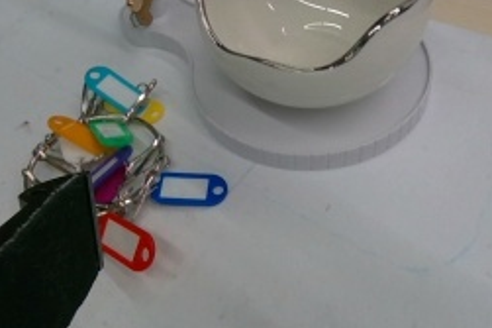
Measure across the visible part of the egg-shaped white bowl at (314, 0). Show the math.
Real span: about 12.0 cm
Edge pixels: (200, 21), (426, 21)
Span in pixels = 426 - 200 = 226 px
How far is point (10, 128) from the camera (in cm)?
30.8
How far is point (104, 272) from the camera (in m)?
0.24
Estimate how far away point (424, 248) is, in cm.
22.6
